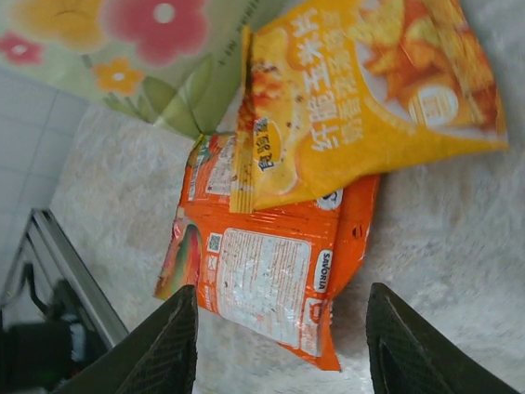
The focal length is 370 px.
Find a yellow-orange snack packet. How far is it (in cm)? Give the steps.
Location: (370, 80)
Endpoints: (242, 109), (479, 46)
Apparent size = sqrt((479 - 242)**2 + (109 - 46)**2) = 245 px
Physical size ~ 13.0 cm
Distance from the camera = focal length * physical size / apparent size = 370 * 13.0 / 245 = 19.6 cm
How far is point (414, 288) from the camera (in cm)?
17.6
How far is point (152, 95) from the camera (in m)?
0.257
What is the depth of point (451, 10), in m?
0.183
